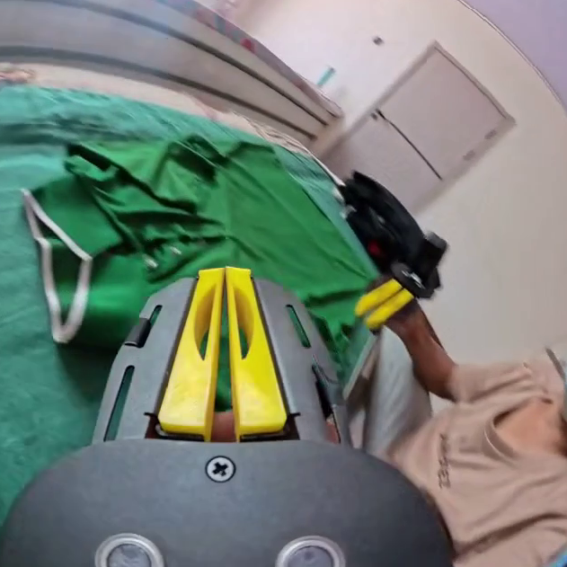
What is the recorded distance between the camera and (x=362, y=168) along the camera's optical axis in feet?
11.461

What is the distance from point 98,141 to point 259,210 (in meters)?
0.498

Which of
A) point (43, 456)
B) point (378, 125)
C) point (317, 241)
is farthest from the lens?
point (378, 125)

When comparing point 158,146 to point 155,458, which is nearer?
point 155,458

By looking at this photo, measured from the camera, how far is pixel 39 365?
199mm

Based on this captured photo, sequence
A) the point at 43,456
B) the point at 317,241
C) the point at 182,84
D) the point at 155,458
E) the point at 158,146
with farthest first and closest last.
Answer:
the point at 182,84 → the point at 317,241 → the point at 158,146 → the point at 43,456 → the point at 155,458

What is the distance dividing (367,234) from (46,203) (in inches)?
52.90

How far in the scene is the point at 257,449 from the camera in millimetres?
51

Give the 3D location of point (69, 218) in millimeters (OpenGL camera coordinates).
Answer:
(-332, 103, -294)

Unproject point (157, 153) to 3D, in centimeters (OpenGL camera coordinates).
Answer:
(-30.6, 33.4, -53.3)

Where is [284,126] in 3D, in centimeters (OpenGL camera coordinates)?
(9.1, 202.9, -294.1)

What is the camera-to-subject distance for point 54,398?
0.642ft

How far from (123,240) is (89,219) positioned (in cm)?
6.9

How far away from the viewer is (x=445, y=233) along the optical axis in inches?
127.44

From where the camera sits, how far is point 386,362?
881 millimetres

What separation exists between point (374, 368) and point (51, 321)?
3.138 feet

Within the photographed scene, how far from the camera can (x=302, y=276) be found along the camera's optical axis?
29.06 inches

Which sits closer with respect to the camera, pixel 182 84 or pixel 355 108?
pixel 182 84

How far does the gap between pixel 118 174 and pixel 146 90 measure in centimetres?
72.6

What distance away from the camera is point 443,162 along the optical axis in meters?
2.990

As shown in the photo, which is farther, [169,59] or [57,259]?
[169,59]

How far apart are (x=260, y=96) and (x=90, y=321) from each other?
2782 mm

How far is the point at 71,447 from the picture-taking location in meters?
0.182
